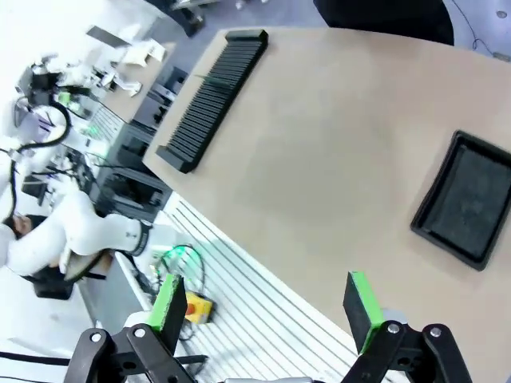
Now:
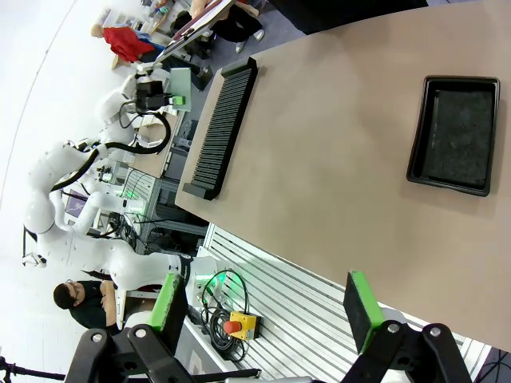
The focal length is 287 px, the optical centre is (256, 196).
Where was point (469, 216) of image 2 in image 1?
[456, 281]
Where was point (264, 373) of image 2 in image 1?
[212, 360]
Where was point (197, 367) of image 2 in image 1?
hidden
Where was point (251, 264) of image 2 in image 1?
[214, 246]
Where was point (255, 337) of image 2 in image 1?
[206, 322]
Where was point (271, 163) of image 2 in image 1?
[262, 154]
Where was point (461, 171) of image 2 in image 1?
[462, 236]
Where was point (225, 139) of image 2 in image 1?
[214, 110]
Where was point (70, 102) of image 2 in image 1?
[54, 23]
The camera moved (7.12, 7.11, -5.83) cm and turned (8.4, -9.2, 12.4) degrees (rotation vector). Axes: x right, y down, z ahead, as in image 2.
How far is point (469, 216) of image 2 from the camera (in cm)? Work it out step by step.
Match in image 1: (456, 281)
Lens distortion: too large to triangulate
Depth by eye ≈ 33.3 cm
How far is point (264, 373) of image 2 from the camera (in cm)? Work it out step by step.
Match in image 1: (212, 360)
Lens distortion: too large to triangulate
Depth by eye ≈ 75.1 cm
